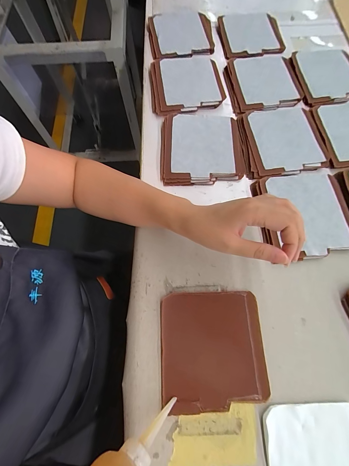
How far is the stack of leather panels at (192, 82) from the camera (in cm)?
43.4
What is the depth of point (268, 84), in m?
0.444
